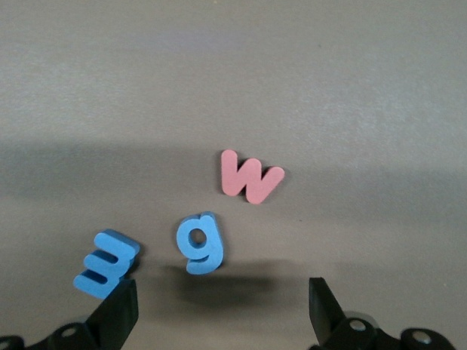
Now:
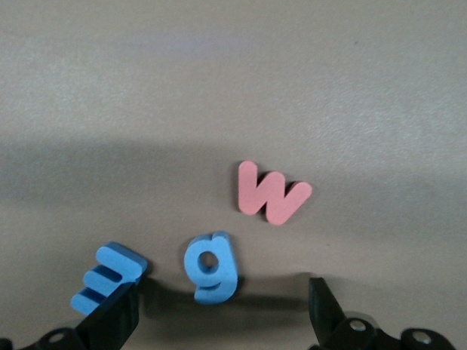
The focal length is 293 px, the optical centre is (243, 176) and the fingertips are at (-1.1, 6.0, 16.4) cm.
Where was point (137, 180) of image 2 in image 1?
[133, 169]
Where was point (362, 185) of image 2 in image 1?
[328, 169]
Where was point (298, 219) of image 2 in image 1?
[274, 198]
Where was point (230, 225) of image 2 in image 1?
[215, 206]
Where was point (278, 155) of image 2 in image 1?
[255, 144]
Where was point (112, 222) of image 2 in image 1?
[111, 207]
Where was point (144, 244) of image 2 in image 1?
[140, 225]
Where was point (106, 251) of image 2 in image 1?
[103, 236]
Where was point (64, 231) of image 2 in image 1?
[68, 216]
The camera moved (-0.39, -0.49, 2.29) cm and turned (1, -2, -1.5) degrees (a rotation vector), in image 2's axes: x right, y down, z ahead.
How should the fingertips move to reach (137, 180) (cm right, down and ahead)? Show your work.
Match in image 1: (133, 169)
Lens distortion: small
Without the rotation = (133, 169) rotated by (-1, 2, 1.5) degrees = (145, 171)
Shift in y = 171 - 180 = -9 px, too small to triangulate
Depth ≈ 14.5 cm
Right of the camera = (x - centre x) · depth / focal length = (137 - 243) · 14.5 / 293 = -5.2 cm
Down from the camera = (y - centre y) · depth / focal length = (180 - 176) · 14.5 / 293 = 0.2 cm
From the fingertips = (right, down, depth) - fingertips = (-5.2, 0.2, 14.5) - (-1.1, 6.0, 16.4) = (-4.1, -5.8, -1.9) cm
If I closed now, would that point be between the fingertips? no
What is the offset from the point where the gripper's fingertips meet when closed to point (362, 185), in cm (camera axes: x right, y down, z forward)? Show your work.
Match in image 1: (328, 169)
Lens distortion: small
Without the rotation = (328, 169) rotated by (-1, 2, 1.5) degrees = (339, 176)
Shift in x = 339 - 362 = -23 px
Pixels from centre = 339 - 243 = 96 px
Depth = (focal length · move right - pixels from centre · move ahead) / shift = (293 · (-0.39) - 96 · 2.29) / (-23) = (-114.27 - 219.84) / (-23) = -334.11 / (-23) = 14.5 cm
Right of the camera = (x - centre x) · depth / focal length = (362 - 243) · 14.5 / 293 = 5.9 cm
Down from the camera = (y - centre y) · depth / focal length = (185 - 176) · 14.5 / 293 = 0.4 cm
From the fingertips = (right, down, depth) - fingertips = (5.9, 0.4, 14.5) - (-1.1, 6.0, 16.4) = (7.0, -5.6, -1.9) cm
If I closed now, would that point be between the fingertips? no
